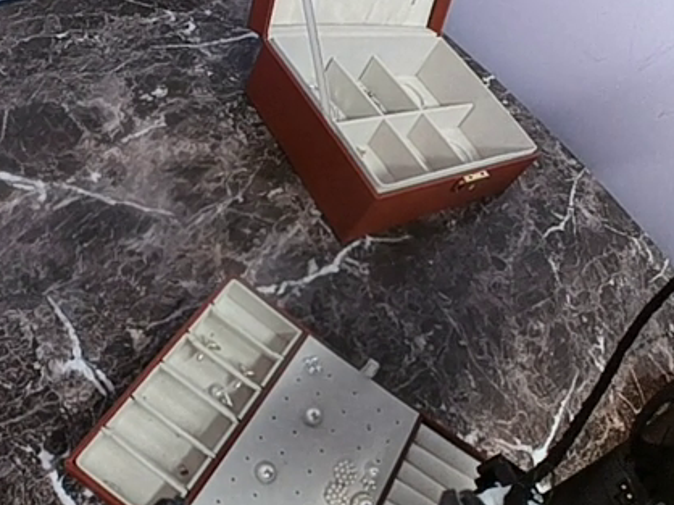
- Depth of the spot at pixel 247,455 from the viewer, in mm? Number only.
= 280
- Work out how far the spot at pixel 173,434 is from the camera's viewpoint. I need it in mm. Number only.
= 272
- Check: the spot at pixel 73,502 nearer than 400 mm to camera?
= Yes
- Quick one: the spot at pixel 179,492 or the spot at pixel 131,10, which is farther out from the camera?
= spot at pixel 131,10
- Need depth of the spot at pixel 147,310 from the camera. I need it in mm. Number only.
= 325
